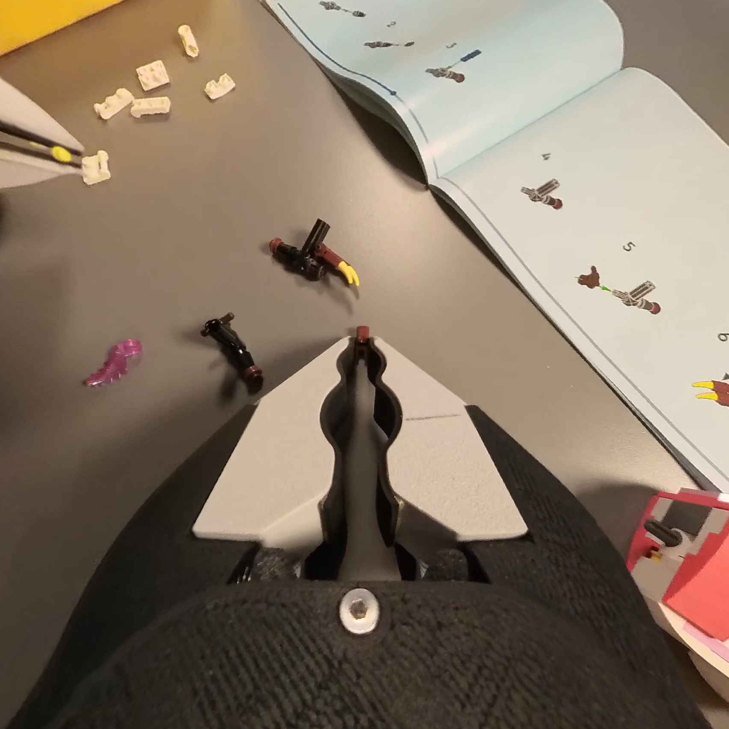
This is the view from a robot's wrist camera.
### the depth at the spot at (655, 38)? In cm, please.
19.8 centimeters

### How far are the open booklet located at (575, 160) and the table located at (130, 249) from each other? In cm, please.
22.9 centimeters

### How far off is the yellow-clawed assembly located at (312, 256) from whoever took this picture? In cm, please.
16.4 centimeters

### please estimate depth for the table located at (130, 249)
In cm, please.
18.0 centimeters

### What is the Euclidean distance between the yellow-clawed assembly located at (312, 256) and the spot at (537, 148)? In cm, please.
12.5 centimeters

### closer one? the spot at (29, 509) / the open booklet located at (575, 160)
the spot at (29, 509)

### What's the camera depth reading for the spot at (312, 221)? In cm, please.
17.8 centimeters

